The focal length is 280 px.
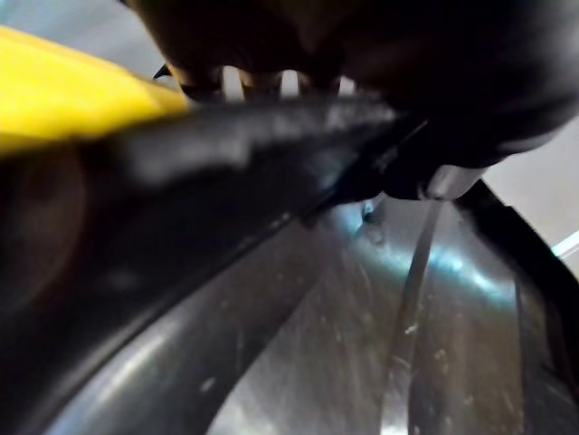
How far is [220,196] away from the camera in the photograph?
85mm

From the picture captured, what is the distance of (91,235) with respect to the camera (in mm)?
69

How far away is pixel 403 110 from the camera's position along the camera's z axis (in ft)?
0.22

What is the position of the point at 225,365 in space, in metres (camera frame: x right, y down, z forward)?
(-0.020, 0.038, 0.080)

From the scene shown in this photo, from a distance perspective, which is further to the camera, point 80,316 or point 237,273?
point 237,273

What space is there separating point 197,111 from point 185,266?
1.71 inches

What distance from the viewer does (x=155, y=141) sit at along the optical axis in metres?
0.07

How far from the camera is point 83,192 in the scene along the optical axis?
0.229 feet

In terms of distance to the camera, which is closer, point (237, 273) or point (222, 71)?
point (222, 71)

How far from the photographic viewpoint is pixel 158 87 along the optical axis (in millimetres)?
81

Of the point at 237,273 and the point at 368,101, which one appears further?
the point at 237,273

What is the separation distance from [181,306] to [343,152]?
6.9cm

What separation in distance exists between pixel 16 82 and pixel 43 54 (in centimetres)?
1.1

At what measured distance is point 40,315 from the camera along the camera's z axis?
0.06m

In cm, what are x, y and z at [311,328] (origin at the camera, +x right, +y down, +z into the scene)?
(0.6, 3.5, 10.5)

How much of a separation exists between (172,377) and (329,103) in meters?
0.08

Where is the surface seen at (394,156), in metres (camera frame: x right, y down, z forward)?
(0.033, -0.026, 0.094)

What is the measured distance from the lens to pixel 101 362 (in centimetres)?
6.6

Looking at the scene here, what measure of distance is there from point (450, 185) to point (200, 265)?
8.1 cm

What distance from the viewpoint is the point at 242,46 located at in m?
0.06

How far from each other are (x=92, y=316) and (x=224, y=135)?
55 mm
